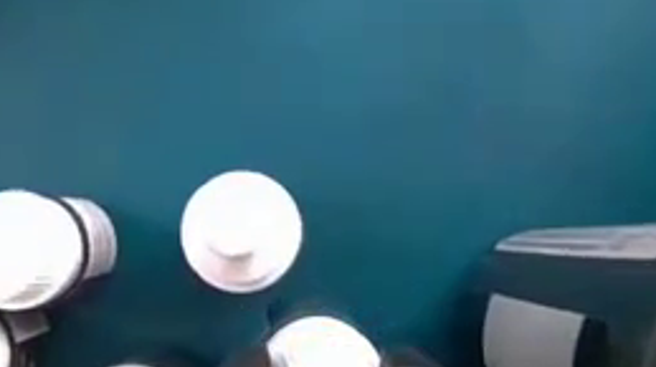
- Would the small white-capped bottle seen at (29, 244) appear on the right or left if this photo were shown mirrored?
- Right.
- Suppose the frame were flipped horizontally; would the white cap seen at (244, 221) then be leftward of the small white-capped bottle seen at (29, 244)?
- Yes.
